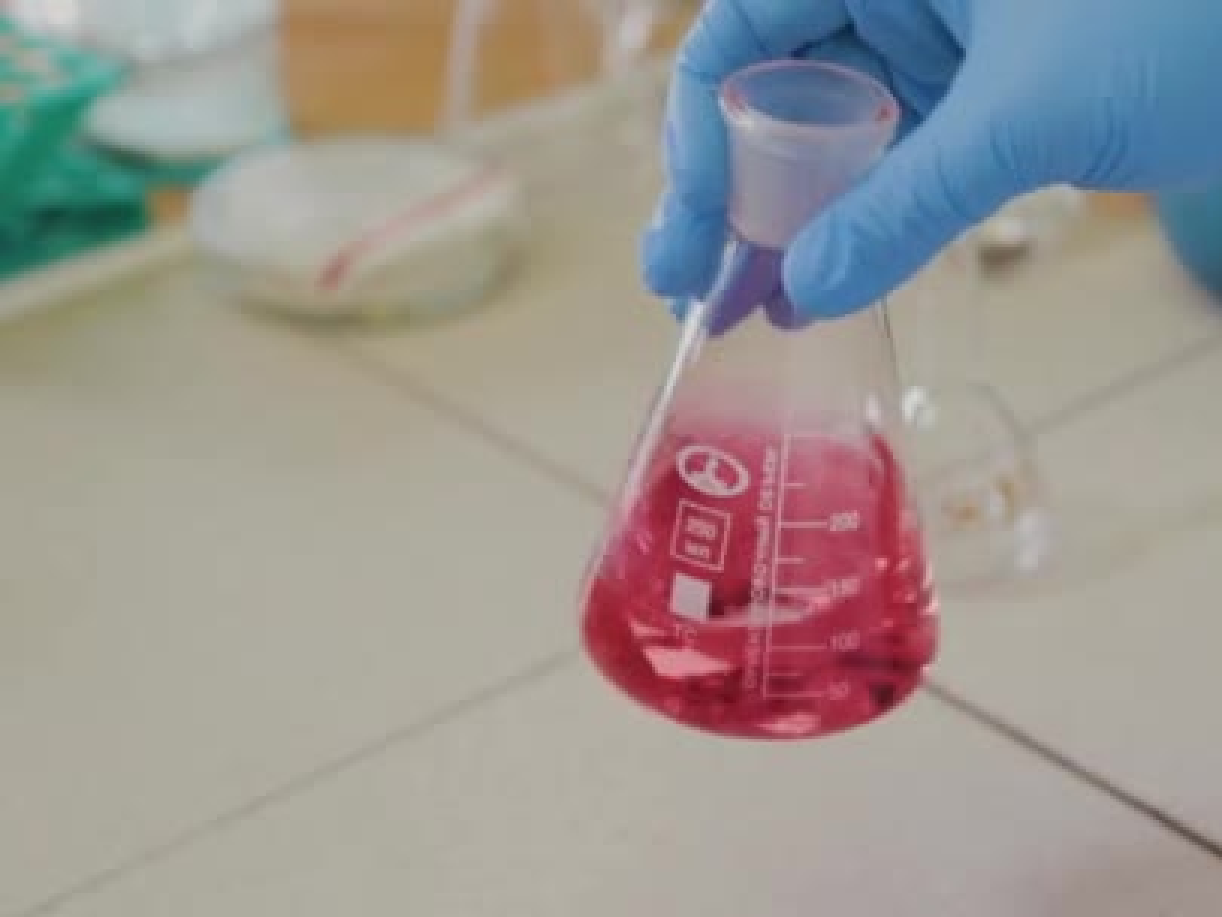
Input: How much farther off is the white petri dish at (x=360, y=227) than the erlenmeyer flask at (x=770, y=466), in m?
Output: 0.274 meters
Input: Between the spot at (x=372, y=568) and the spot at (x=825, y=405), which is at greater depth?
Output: The spot at (x=372, y=568)
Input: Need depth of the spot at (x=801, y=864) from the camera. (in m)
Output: 0.708 meters
